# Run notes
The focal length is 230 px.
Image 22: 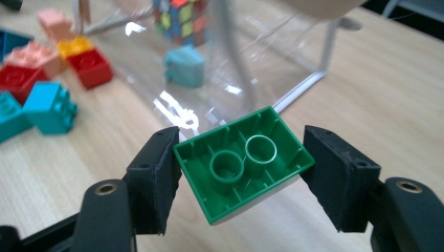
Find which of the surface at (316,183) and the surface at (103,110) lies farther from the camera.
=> the surface at (103,110)
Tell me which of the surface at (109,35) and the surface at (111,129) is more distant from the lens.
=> the surface at (109,35)
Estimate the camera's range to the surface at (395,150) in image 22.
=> approximately 0.221 m
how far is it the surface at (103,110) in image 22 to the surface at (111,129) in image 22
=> approximately 0.025 m
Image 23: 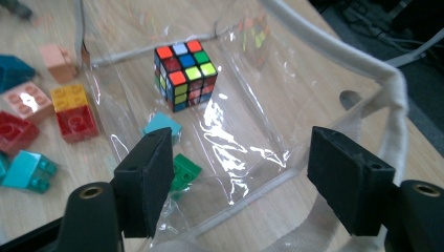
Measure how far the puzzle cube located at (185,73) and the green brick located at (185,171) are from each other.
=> approximately 0.106 m
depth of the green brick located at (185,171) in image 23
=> approximately 0.243 m
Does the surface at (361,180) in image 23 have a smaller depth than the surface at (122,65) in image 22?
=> yes
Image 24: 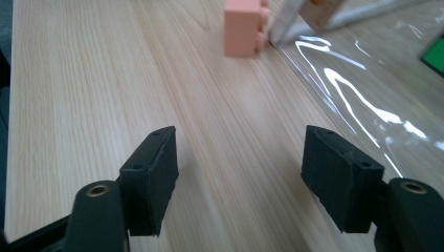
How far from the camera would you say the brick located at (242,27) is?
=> approximately 0.126 m
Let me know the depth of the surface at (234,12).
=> approximately 0.119 m
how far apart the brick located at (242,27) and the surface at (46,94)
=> approximately 0.118 m
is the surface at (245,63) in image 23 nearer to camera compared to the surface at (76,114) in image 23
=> no
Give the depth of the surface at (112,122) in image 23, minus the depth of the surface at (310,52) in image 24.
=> 0.121 m
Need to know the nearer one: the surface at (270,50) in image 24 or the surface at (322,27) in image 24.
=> the surface at (322,27) in image 24
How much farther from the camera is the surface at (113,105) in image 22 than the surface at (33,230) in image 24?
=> 0.127 m
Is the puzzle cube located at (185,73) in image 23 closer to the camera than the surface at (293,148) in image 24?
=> no
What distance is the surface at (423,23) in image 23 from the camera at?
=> approximately 1.608 m
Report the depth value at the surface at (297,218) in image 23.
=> approximately 0.270 m
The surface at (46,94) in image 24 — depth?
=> approximately 0.130 m
